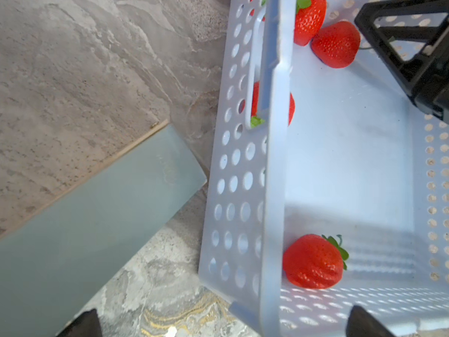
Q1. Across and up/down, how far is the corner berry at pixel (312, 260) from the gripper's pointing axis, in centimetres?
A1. 6.6 cm right; 4.9 cm down

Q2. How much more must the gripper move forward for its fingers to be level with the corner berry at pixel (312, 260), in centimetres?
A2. 7.7 cm

